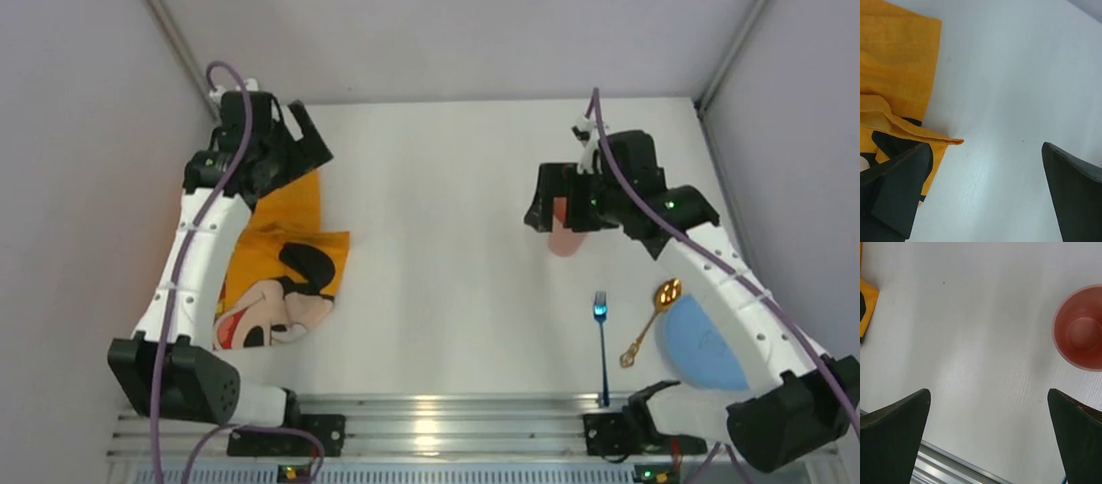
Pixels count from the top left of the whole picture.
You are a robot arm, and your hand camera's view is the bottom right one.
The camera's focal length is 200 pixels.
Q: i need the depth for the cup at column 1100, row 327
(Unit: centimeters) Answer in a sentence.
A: It's about 30.5 cm away.
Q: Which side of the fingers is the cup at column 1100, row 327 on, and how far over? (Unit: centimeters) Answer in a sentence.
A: It comes to 16.9 cm to the right.
